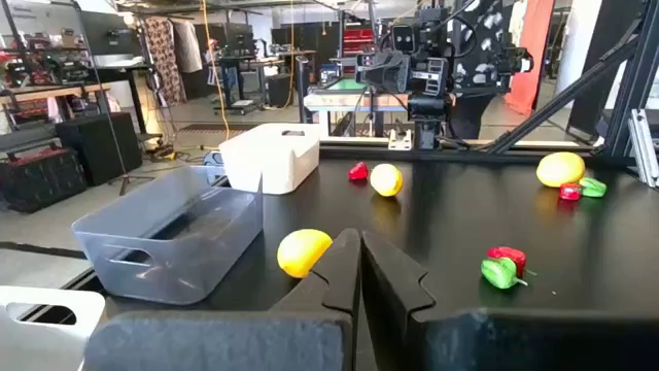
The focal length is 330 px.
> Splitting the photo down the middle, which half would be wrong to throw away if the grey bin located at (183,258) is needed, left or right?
left
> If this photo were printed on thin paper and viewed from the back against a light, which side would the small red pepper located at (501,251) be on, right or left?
left
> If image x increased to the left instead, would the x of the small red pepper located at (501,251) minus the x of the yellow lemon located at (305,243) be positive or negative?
negative
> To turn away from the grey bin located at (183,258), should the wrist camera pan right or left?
right
